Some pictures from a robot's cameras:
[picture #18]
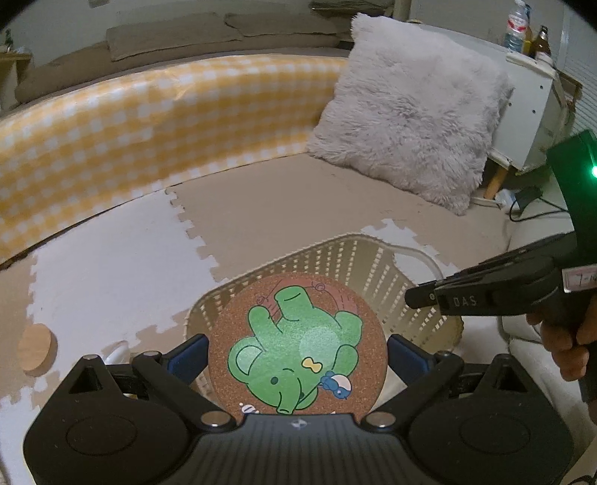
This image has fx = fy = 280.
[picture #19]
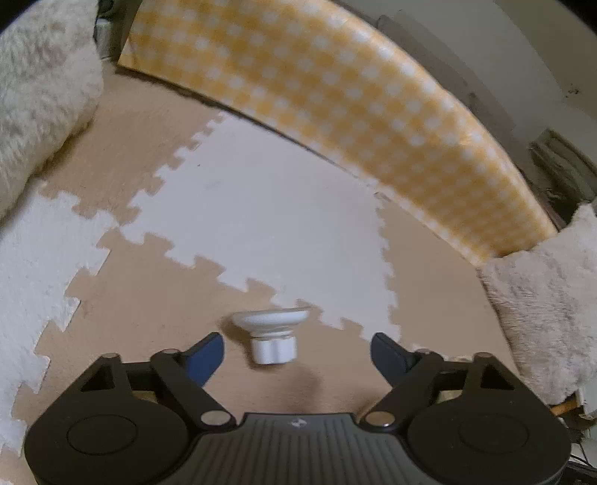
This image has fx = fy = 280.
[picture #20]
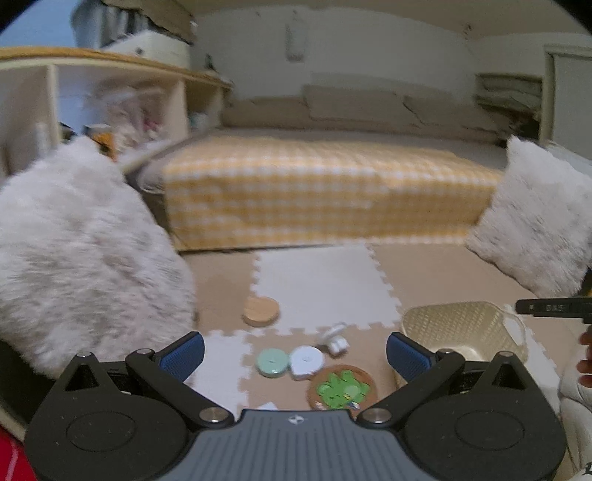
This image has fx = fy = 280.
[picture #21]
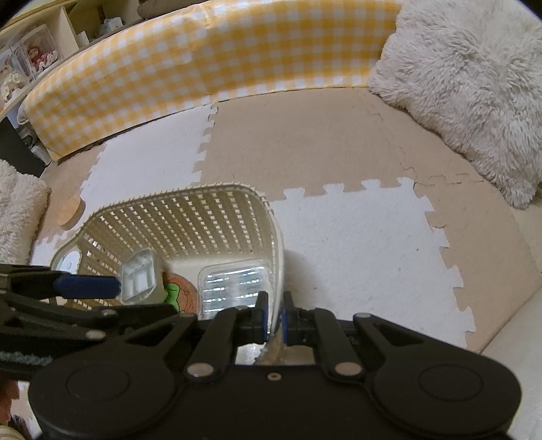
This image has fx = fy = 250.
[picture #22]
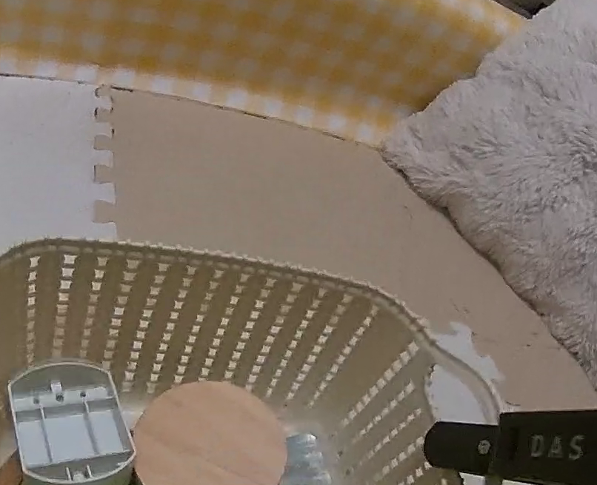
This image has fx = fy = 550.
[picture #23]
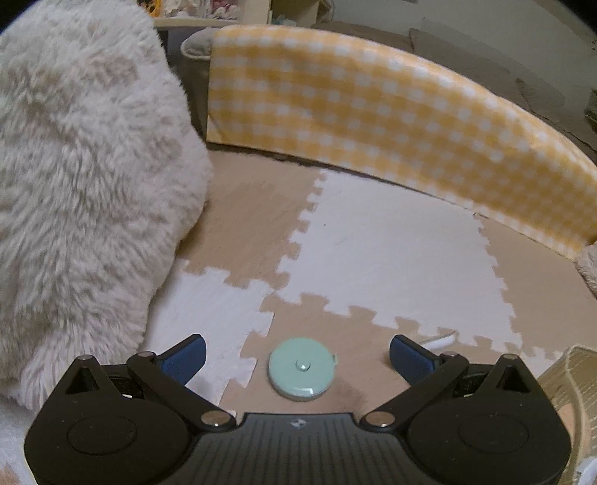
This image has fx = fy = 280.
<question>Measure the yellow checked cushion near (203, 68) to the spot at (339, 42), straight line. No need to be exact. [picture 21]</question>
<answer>Looks like 25 cm.</answer>
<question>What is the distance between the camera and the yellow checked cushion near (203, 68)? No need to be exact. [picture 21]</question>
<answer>38 cm from the camera.</answer>
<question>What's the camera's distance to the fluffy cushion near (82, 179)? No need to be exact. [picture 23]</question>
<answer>Estimated at 12 cm.</answer>
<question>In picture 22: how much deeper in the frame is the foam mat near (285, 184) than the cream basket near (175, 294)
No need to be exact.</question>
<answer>26 cm farther.</answer>
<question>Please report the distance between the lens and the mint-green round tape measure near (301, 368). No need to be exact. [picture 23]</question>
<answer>Around 19 cm.</answer>
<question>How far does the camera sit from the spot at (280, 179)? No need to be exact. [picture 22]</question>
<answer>It's about 49 cm away.</answer>
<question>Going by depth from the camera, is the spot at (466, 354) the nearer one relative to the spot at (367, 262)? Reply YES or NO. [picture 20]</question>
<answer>YES</answer>
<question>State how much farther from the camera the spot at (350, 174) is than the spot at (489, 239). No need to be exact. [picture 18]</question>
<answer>The spot at (350, 174) is 11 cm farther back.</answer>
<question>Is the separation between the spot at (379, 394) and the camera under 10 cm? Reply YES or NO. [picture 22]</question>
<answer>NO</answer>
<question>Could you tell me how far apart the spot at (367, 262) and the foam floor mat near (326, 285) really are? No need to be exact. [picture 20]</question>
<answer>Close to 14 cm.</answer>
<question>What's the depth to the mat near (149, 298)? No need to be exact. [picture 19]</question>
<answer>I'd estimate 17 cm.</answer>
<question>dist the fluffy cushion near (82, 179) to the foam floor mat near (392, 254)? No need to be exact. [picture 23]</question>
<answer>They're about 31 cm apart.</answer>
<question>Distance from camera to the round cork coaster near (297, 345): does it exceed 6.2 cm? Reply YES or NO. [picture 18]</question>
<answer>YES</answer>
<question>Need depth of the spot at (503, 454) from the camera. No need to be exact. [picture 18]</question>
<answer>I'd say 3 cm.</answer>
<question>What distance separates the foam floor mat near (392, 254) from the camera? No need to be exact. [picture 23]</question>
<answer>31 cm from the camera.</answer>
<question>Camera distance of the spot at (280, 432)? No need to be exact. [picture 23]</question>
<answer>The depth is 6 cm.</answer>
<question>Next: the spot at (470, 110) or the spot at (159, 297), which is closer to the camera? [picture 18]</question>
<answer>The spot at (159, 297), I think.</answer>
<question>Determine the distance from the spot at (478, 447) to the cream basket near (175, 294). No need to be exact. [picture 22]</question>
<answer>The distance is about 13 cm.</answer>
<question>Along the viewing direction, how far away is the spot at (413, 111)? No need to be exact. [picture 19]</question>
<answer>Around 32 cm.</answer>
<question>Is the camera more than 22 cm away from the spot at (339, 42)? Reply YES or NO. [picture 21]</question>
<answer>YES</answer>
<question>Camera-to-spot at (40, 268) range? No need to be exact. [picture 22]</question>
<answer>Approximately 19 cm.</answer>
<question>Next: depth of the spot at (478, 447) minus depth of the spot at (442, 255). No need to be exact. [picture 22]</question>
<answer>Approximately -33 cm.</answer>
